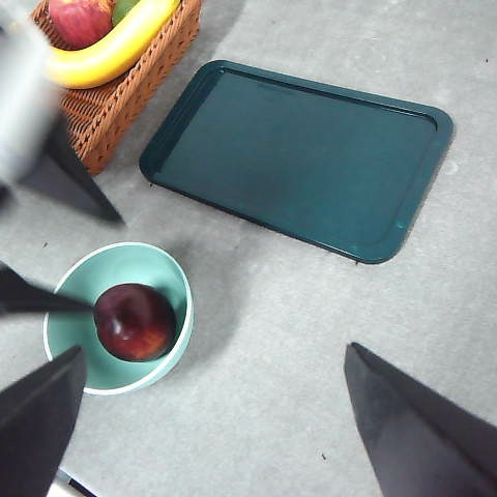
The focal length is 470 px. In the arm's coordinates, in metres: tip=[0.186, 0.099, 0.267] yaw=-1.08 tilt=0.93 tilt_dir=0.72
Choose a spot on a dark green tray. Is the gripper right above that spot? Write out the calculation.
Dark green tray: at (301, 155)
Going straight down, the gripper lands at: (313, 461)
Gap right in the picture ≈ 0.015 m (as if seen from straight overhead; perspective puts the point's pixel left of the landing spot)
Gap up in the picture ≈ 0.260 m
Picture right, in the arm's axes = (cos(yaw), sin(yaw)) = (cos(-1.08), sin(-1.08)) = (0.471, -0.882)
Picture up, in the arm's axes = (-sin(yaw), cos(yaw)) = (0.882, 0.471)
Move = gap right * picture right + gap up * picture up = 0.015 * (0.471, -0.882) + 0.260 * (0.882, 0.471) = (0.236, 0.109) m
New position = tip + move = (0.186, 0.099) + (0.236, 0.109) = (0.422, 0.208) m
Distance to move = sqrt(0.236^2 + 0.109^2) = 0.260 m
Lined up (within 0.02 m)? 0.260 >= 0.02, so no
